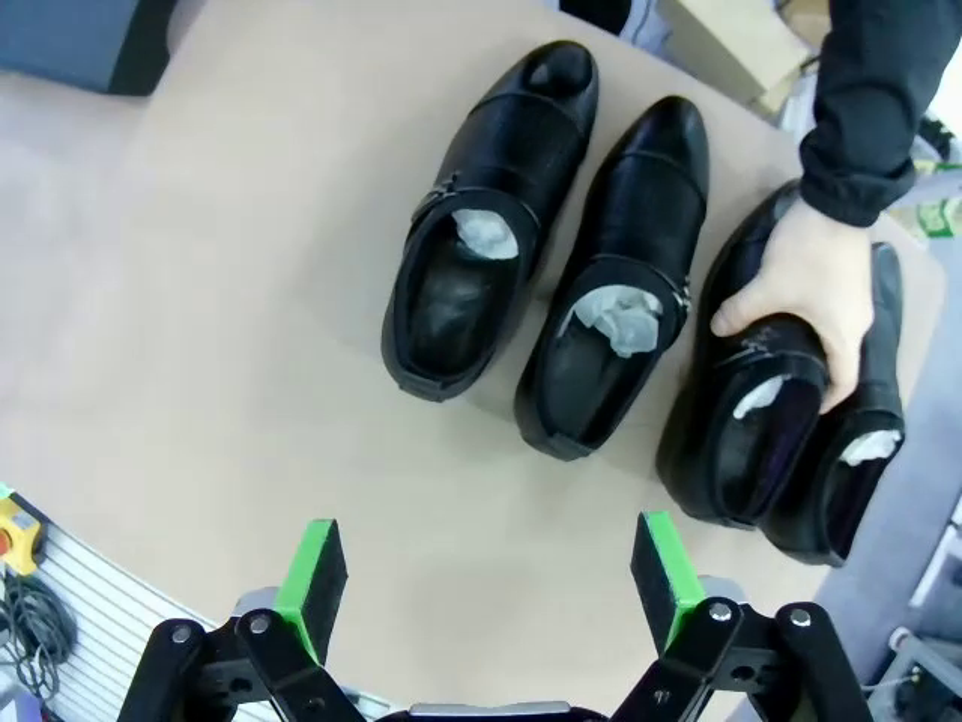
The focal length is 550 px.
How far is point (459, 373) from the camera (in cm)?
30.8
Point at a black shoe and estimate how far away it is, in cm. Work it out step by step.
Position in the image: (579, 387)
Opposite edges: (569, 259), (689, 303)
Size in the image = √((689 − 569)² + (303 − 259)²) = 128 px
Actual size ≈ 7.9 cm
Distance = focal length × actual size ÷ size in the image = 550 × 7.9 ÷ 128 = 33.9 cm
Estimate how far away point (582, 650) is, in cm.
42.7
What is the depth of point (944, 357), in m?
1.33
